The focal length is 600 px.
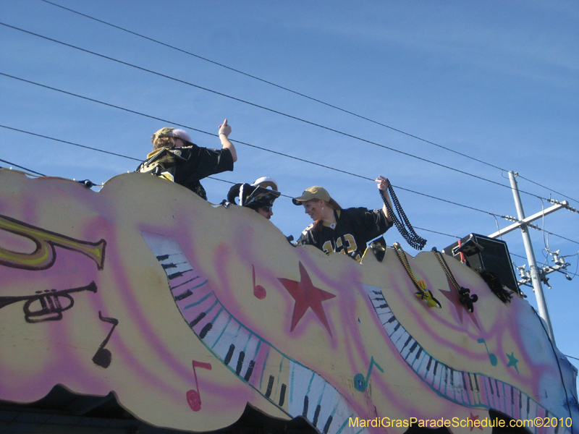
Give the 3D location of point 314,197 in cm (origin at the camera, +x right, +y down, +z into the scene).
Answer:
(24, -19, 580)

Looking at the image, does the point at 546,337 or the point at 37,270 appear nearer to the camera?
the point at 37,270

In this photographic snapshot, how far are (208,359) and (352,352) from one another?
4.45 ft

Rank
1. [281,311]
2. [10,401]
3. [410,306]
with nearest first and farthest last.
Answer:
[10,401]
[281,311]
[410,306]

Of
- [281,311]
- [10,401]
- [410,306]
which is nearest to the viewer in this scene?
[10,401]

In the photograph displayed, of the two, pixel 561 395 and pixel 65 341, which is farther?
pixel 561 395

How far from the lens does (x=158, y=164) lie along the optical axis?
449 cm

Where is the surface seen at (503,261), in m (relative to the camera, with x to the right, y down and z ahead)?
(2.56, 0.53, 7.21)

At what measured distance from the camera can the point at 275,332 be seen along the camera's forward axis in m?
4.24

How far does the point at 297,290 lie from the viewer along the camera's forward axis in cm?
459

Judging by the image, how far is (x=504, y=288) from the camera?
21.4ft

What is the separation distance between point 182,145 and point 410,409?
2816 millimetres

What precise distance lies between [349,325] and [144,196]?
1913 mm

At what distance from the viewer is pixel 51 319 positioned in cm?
324

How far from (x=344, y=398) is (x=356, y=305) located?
0.80m

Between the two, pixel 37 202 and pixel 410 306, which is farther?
pixel 410 306

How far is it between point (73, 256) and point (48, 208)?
1.06 ft

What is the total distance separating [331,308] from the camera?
4.72 m

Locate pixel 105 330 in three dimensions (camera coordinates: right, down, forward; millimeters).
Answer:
(-1041, 640, 3398)

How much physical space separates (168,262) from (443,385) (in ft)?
9.00

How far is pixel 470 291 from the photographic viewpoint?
6152mm

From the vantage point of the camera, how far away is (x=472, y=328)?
19.2ft

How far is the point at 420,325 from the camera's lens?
5.37m
